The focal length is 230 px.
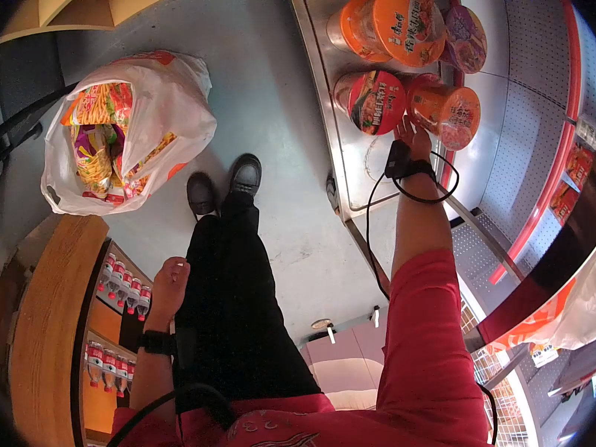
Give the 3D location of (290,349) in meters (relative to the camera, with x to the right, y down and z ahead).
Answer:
(-0.015, 0.268, 0.434)

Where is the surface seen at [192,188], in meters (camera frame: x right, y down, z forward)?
(-0.338, -0.111, 0.674)

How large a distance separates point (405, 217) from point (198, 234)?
0.596 m

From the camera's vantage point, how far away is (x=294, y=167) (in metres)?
0.763

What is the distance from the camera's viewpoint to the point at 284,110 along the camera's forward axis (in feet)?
2.046

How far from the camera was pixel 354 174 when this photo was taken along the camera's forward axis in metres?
0.616

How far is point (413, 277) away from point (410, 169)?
0.185 m

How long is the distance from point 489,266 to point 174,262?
4.252ft

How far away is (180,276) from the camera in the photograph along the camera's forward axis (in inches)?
13.98

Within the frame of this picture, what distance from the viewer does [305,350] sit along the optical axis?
175.1cm

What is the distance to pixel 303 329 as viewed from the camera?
5.716 feet

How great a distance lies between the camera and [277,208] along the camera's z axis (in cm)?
84.9

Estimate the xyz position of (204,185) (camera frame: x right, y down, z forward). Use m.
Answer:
(-0.297, -0.120, 0.678)

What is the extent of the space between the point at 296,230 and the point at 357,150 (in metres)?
0.466

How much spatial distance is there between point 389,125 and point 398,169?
0.150 meters

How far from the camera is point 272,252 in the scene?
996 mm

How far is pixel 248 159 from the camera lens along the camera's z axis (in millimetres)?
681

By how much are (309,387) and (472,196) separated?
1057 millimetres
